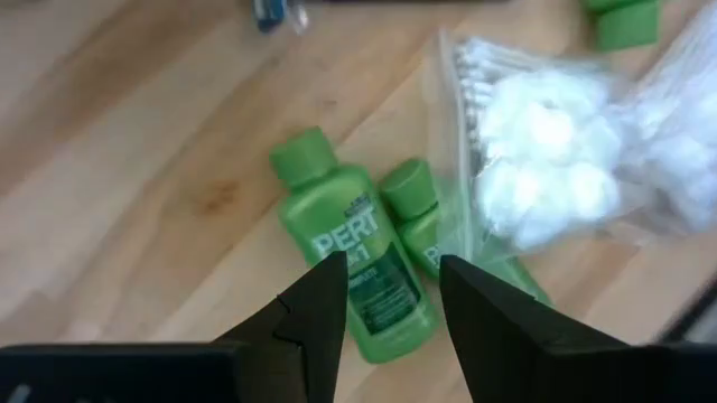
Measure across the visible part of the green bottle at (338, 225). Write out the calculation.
Actual size ≈ 9.6 cm
Edge pixels: (295, 137), (403, 354)
Size in the image = √((403 - 295)² + (354 - 137)²) = 242 px
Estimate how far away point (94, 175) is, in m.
0.130
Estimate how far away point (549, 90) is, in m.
0.146
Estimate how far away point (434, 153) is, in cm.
16.1
